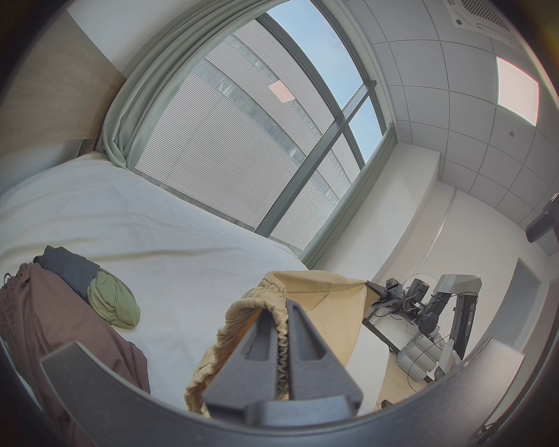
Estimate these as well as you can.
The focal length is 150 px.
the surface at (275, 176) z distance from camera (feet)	5
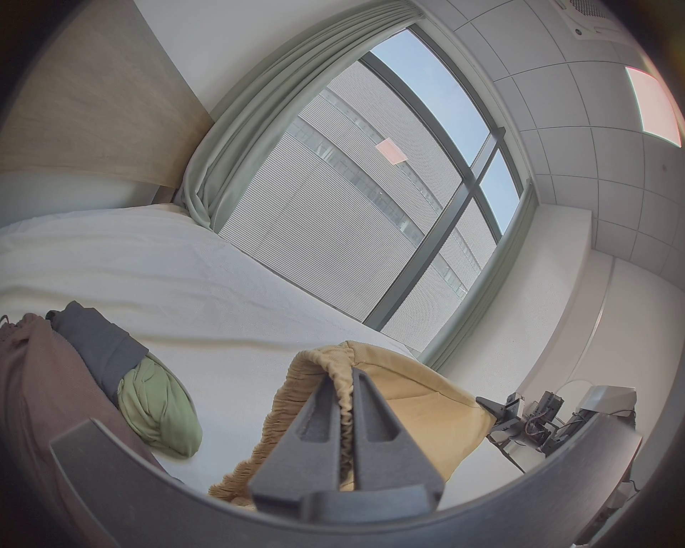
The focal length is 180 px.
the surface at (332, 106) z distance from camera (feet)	3
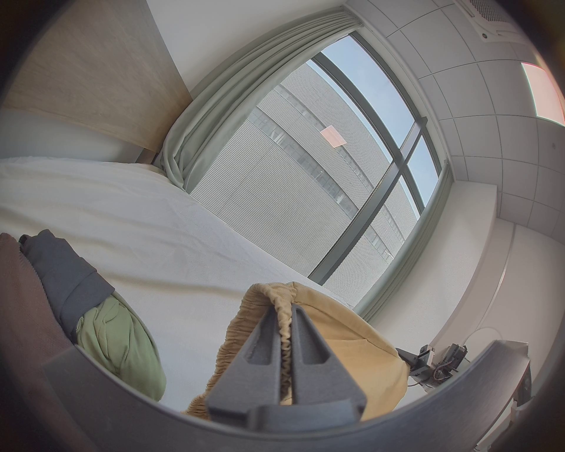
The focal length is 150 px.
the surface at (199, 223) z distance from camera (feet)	2
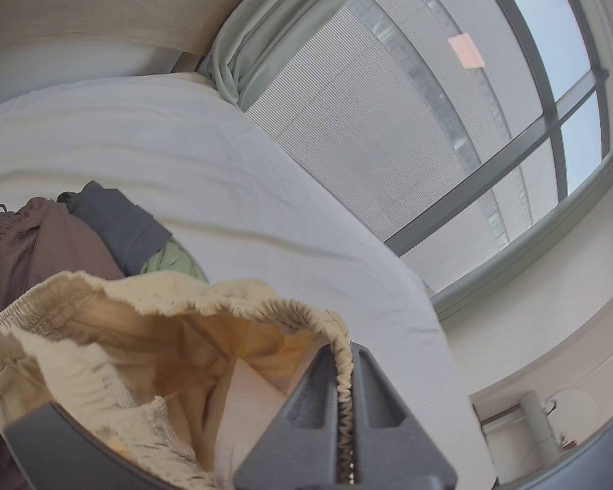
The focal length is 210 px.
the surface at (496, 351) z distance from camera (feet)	4
